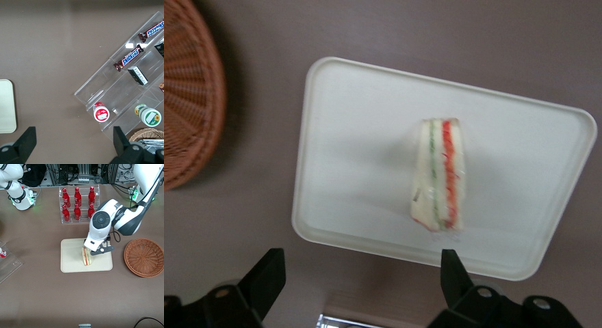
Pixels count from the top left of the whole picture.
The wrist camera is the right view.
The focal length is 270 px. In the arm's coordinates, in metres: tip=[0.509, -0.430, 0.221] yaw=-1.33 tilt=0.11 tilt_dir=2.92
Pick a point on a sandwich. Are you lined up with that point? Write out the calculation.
Sandwich: pixel (440, 175)
Spot straight below the gripper: (382, 164)
Error right in the image ≈ 0.077 m
Error up in the image ≈ -0.010 m
Image right, in the arm's axes = (cos(yaw), sin(yaw)) = (cos(-1.33), sin(-1.33)) = (0.238, -0.971)
Image up, in the arm's axes = (-sin(yaw), cos(yaw)) = (0.971, 0.238)
Move = error right × image right + error up × image up = 0.077 × (0.238, -0.971) + (-0.010) × (0.971, 0.238) = (0.009, -0.077) m
Goal = tip + move = (0.509, -0.430) + (0.009, -0.077) = (0.518, -0.507) m
Distance to move = √(0.009² + (-0.077)²) = 0.078 m
Lined up (within 0.02 m)? 0.078 ≥ 0.02, so no
